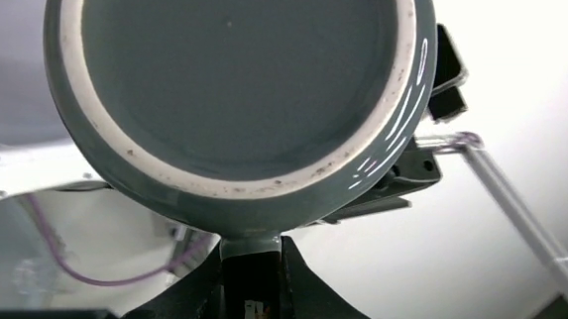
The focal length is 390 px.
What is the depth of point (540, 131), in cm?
100.4
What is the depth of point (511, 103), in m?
0.913
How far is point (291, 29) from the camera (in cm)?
10.0
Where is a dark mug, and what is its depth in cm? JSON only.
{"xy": [241, 92], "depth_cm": 9.9}
